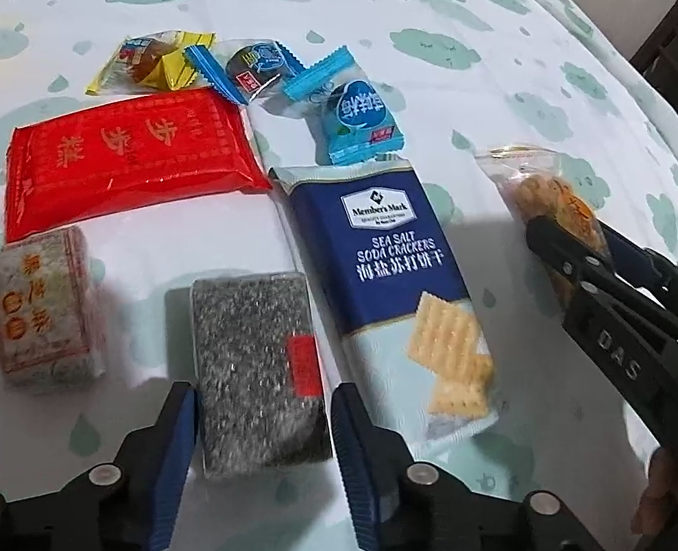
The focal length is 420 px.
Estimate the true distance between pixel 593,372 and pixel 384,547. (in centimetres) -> 17.1 cm
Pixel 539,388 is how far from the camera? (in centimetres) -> 16.9 cm
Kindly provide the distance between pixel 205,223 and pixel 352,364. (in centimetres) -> 7.7 cm
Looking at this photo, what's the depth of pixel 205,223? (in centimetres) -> 15.6 cm
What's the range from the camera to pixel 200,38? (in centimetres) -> 17.3 cm
